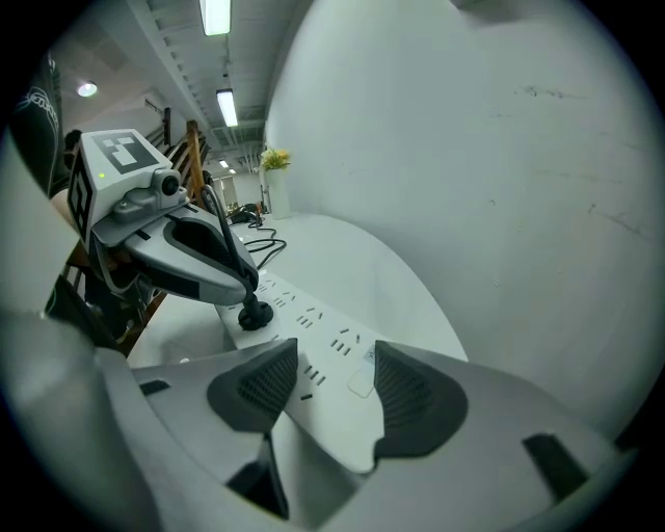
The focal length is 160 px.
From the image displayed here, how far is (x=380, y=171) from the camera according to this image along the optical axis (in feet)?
1.28

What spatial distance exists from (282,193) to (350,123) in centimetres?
42.9

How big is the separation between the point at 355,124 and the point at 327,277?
51.3 centimetres

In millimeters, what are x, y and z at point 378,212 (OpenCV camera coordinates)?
(135, -155, 445)

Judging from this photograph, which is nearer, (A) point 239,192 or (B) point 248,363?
(B) point 248,363

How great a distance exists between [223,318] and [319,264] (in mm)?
194

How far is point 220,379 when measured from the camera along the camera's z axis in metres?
0.05

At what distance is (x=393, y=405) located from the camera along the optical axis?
0.08 meters

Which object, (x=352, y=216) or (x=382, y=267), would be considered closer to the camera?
(x=382, y=267)

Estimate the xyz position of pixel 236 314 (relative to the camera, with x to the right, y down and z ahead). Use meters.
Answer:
(-0.107, 0.055, 0.153)

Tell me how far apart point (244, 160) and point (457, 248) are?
5072 mm

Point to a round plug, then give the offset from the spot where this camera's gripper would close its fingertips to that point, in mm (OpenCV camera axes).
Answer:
[255, 311], offset (-68, -8, 30)

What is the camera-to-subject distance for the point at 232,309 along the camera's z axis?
160 millimetres

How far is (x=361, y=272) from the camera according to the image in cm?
27.3

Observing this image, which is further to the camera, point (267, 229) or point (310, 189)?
point (310, 189)

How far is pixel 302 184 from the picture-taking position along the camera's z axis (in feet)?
3.24

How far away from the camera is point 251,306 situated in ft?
0.43

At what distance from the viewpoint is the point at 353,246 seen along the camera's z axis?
1.227 feet
